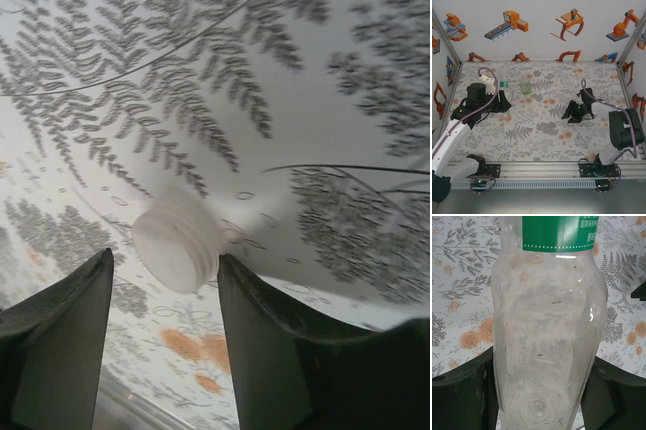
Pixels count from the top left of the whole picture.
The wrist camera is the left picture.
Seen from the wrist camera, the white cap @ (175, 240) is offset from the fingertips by 0.4 centimeters right.
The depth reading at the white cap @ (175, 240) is 14.7 centimeters.
